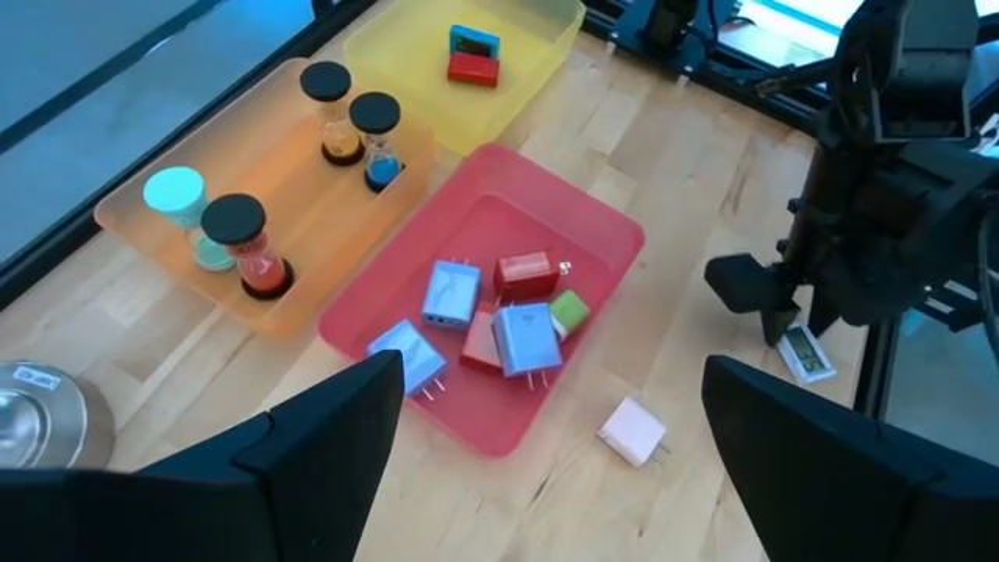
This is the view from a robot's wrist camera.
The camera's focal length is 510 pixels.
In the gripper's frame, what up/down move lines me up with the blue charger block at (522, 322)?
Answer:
It's 120 millimeters down.
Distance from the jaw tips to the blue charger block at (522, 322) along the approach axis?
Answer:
About 296 millimeters, forward only.
